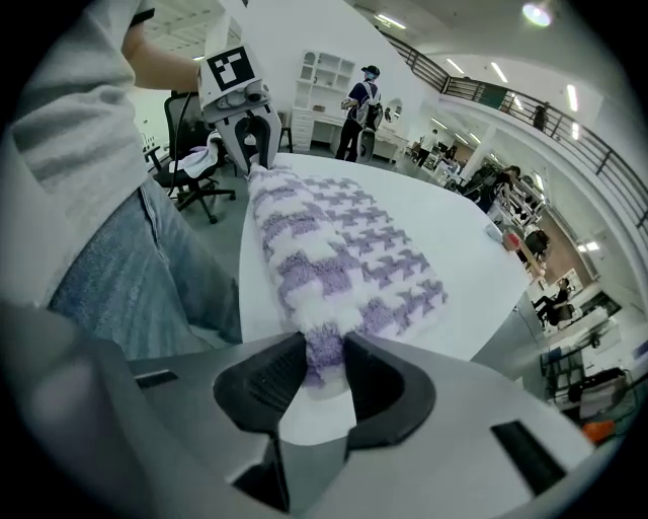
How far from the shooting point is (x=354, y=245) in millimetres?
237

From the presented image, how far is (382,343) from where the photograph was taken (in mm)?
85

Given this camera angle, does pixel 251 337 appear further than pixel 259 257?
No

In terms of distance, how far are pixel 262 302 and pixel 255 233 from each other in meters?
0.11

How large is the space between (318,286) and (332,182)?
31.5 cm

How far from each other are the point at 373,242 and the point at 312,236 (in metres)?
0.14

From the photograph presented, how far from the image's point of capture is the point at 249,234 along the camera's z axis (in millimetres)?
211

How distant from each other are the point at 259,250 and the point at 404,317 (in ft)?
0.70

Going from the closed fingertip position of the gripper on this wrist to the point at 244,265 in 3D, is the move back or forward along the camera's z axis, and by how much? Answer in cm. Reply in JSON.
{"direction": "forward", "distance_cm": 7.5}

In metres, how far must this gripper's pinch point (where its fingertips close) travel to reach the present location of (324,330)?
0.006

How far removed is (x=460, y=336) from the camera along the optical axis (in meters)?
0.18

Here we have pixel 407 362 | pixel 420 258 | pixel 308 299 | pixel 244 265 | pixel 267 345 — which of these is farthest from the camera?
pixel 420 258

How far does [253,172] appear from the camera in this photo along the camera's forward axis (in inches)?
7.46

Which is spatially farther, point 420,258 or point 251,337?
point 420,258

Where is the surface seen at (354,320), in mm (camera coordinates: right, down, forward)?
(21, 45, 114)

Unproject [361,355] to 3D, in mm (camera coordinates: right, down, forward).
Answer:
(21, 55, 83)

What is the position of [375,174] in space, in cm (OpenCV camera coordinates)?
(15.9, -29.8, 46.0)

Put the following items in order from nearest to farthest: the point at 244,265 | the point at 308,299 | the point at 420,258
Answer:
1. the point at 308,299
2. the point at 244,265
3. the point at 420,258

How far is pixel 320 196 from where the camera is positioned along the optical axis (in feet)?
0.99

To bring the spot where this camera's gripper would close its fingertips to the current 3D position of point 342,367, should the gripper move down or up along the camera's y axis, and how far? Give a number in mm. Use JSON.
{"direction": "down", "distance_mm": 28}

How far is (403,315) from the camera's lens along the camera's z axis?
0.18m

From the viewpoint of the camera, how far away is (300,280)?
121mm

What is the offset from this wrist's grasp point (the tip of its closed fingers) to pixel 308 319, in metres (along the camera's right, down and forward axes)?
(-0.008, -0.010, 0.005)

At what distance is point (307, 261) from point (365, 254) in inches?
5.01

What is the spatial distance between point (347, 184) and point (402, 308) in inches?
12.29

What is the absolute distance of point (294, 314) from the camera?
0.379 ft

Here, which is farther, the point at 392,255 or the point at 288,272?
the point at 392,255
